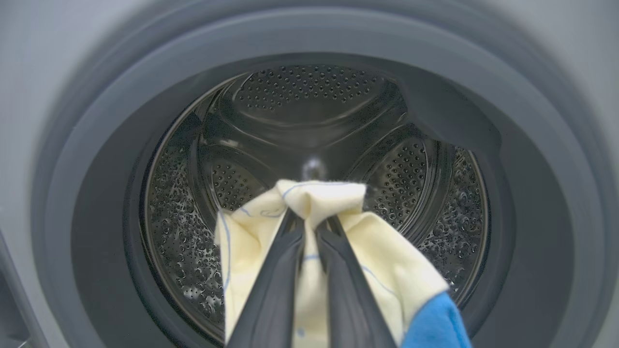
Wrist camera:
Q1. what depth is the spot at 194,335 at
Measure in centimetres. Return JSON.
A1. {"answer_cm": 23.0}

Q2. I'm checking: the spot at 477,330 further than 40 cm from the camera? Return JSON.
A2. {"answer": false}

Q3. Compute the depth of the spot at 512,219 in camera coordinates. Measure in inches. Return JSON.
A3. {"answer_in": 7.3}

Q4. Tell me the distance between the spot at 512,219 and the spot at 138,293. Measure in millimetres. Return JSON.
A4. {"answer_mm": 311}

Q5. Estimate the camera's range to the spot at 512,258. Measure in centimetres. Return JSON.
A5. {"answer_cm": 18.5}

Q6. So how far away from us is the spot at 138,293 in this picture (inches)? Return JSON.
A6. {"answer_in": 7.6}

